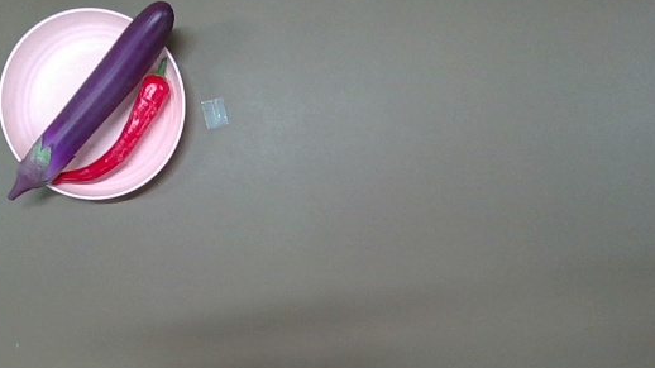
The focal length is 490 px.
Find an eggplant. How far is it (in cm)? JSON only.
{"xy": [139, 46], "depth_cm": 48.2}
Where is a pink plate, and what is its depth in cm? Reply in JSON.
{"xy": [55, 56], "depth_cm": 52.6}
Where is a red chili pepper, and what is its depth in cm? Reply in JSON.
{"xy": [156, 90], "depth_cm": 51.2}
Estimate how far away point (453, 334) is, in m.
0.557
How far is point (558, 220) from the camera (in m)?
0.543
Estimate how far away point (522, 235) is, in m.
0.545
